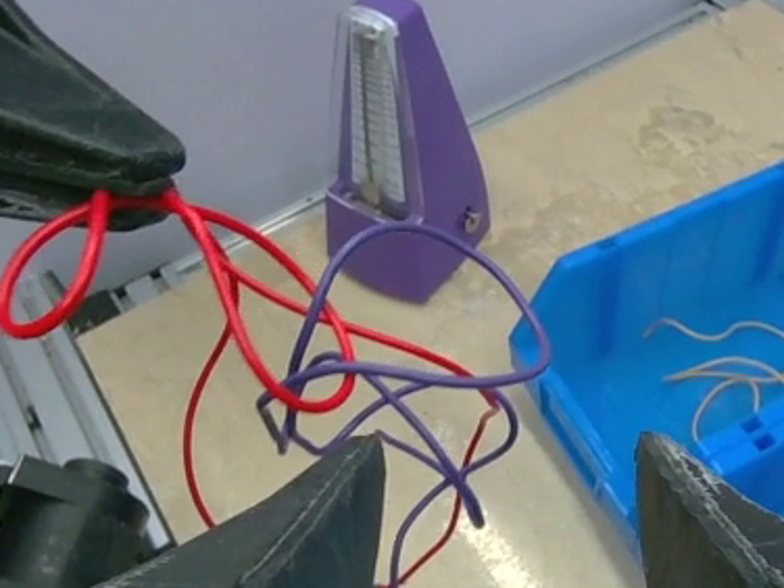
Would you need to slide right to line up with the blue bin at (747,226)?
Yep.
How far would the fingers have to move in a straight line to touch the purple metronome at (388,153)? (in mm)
My estimate: 422 mm.
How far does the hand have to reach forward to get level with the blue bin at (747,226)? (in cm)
The blue bin at (747,226) is 32.7 cm ahead.
